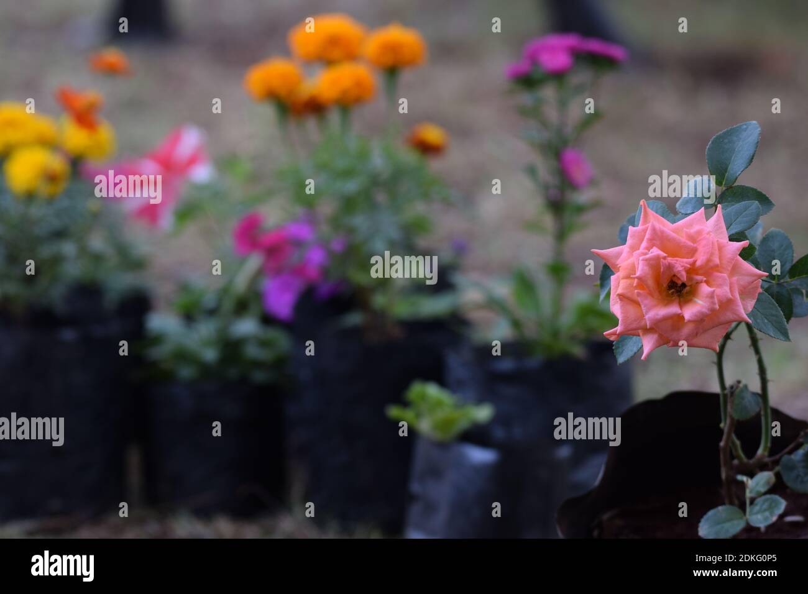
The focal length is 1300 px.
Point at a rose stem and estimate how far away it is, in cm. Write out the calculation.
Position in the image: (722, 391)
Endpoints: (724, 335), (740, 461)
Apparent size = sqrt((740 - 724)**2 + (461 - 335)**2) = 127 px
Physical size ~ 6.2 cm
Distance from the camera = focal length * physical size / apparent size = 1300 * 6.2 / 127 = 63.5 cm
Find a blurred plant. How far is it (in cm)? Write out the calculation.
Position in the image: (559, 188)
Endpoints: (547, 355), (564, 35)
Apparent size = sqrt((564 - 547)**2 + (355 - 35)**2) = 320 px
Physical size ~ 26.2 cm
Distance from the camera = focal length * physical size / apparent size = 1300 * 26.2 / 320 = 106.4 cm
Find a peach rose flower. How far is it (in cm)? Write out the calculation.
Position in the image: (679, 281)
Endpoints: (611, 287), (765, 273)
Apparent size = sqrt((765 - 611)**2 + (287 - 273)**2) = 155 px
Physical size ~ 6.7 cm
Distance from the camera = focal length * physical size / apparent size = 1300 * 6.7 / 155 = 56.2 cm
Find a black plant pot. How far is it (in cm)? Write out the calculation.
Position in the image: (355, 414)
Endpoints: (344, 309), (347, 527)
Apparent size = sqrt((347 - 344)**2 + (527 - 309)**2) = 218 px
Physical size ~ 19.1 cm
Distance from the camera = focal length * physical size / apparent size = 1300 * 19.1 / 218 = 113.9 cm
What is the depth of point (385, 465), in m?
1.143
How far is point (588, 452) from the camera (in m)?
1.034
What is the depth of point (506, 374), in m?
1.044
